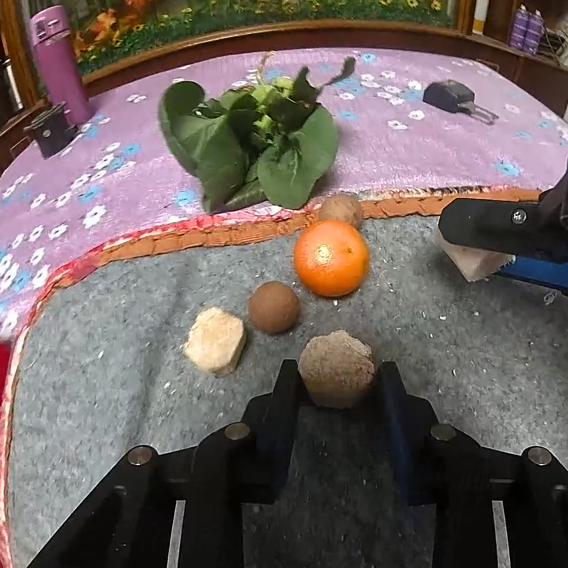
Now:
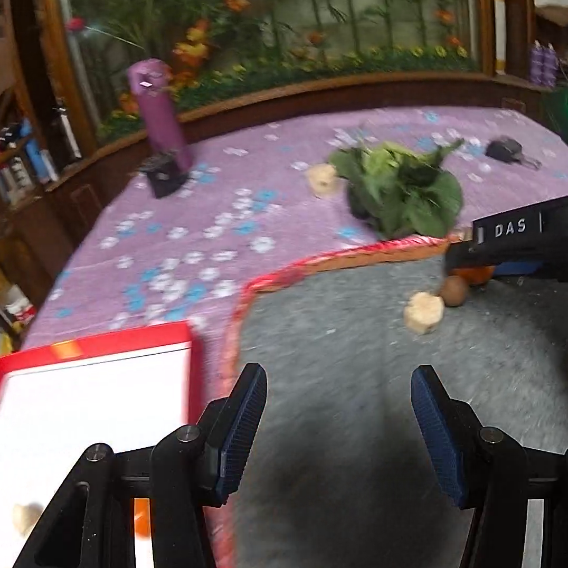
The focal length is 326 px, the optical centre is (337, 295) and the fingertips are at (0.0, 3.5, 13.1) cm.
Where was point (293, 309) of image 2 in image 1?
[71, 317]
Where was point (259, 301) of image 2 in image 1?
[52, 299]
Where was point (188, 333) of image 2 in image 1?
out of view
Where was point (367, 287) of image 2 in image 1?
[153, 292]
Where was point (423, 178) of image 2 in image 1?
[285, 118]
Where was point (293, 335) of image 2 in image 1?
[66, 354]
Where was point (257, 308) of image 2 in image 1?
[46, 310]
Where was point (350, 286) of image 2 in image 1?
[139, 286]
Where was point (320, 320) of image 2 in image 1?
[95, 335]
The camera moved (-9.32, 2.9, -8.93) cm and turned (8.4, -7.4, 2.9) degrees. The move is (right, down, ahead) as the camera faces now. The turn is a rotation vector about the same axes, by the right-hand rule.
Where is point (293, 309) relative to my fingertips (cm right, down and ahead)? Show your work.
Match in image 1: (71, 317)
Lens distortion: too large to triangulate
Estimated depth: about 23.6 cm
Right of the camera = (x - centre x) * depth / focal length = (293 - 337) * 23.6 / 326 = -3.2 cm
Down from the camera = (y - centre y) * depth / focal length = (309 - 295) * 23.6 / 326 = 1.0 cm
From the fingertips = (right, down, depth) - fingertips = (-3.2, 1.0, 23.6) - (0.0, 3.5, 13.1) = (-3.2, -2.5, 10.5) cm
Between the fingers? no
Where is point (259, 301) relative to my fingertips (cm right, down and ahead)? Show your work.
Match in image 1: (52, 299)
Lens distortion: too large to triangulate
Estimated depth: about 24.8 cm
Right of the camera = (x - centre x) * depth / focal length = (259 - 337) * 24.8 / 326 = -5.9 cm
Down from the camera = (y - centre y) * depth / focal length = (301 - 295) * 24.8 / 326 = 0.5 cm
From the fingertips = (right, down, depth) - fingertips = (-5.9, 0.5, 24.8) - (0.0, 3.5, 13.1) = (-5.9, -3.0, 11.7) cm
Between the fingers? no
